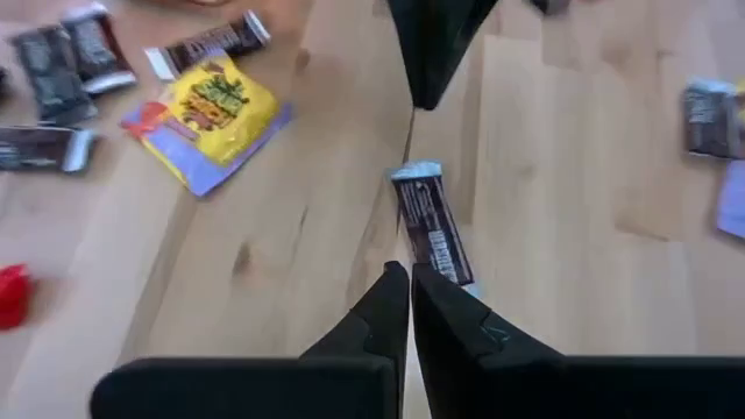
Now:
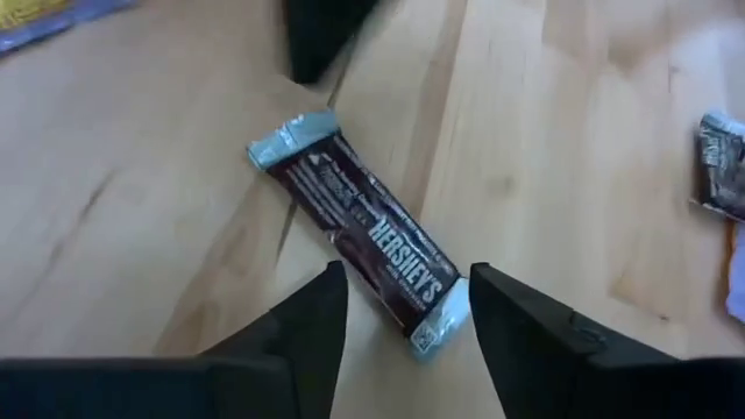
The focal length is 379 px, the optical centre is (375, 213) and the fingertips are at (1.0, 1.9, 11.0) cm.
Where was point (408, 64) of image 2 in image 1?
[451, 112]
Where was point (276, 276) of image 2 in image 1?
[397, 247]
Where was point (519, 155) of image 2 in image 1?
[535, 149]
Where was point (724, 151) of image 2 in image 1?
[710, 108]
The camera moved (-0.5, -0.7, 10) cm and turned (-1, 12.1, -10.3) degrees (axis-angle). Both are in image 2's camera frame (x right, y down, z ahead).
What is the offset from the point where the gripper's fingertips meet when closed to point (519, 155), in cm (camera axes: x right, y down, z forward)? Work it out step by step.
Match in image 1: (535, 149)
Lens distortion: small
Without the rotation = (535, 149) rotated by (1, -12.1, 10.3) degrees = (457, 167)
Parallax in x = 457 − 519 = -62 px
Pixels from centre = 457 − 375 = 82 px
Depth = (focal length × move right − pixels from centre × move ahead) / parallax = (379 × (-0.5) − 82 × 10) / (-62) = (-189.5 − 820) / (-62) = -1009.5 / (-62) = 16.3 cm
Right of the camera = (x − centre x) × depth / focal length = (519 − 375) × 16.3 / 379 = 6.2 cm
Down from the camera = (y − centre y) × depth / focal length = (155 − 213) × 16.3 / 379 = -2.5 cm
Offset = (right, down, depth) − fingertips = (6.2, -2.5, 16.3) − (1.0, 1.9, 11.0) = (5.2, -4.4, 5.3) cm
Between the fingers? no
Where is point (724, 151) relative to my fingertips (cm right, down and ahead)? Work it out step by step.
Match in image 1: (710, 108)
Lens distortion: small
Without the rotation = (710, 108) rotated by (1, -12.1, 10.3) degrees = (601, 163)
Parallax in x = 601 − 724 = -123 px
Pixels from centre = 601 − 375 = 226 px
Depth = (focal length × move right − pixels from centre × move ahead) / parallax = (379 × (-0.5) − 226 × 10) / (-123) = (-189.5 − 2260) / (-123) = -2449.5 / (-123) = 19.9 cm
Right of the camera ≈ 18.6 cm
Down from the camera ≈ -3.3 cm
Offset = (right, down, depth) − fingertips = (18.6, -3.3, 19.9) − (1.0, 1.9, 11.0) = (17.6, -5.2, 8.9) cm
Between the fingers? no
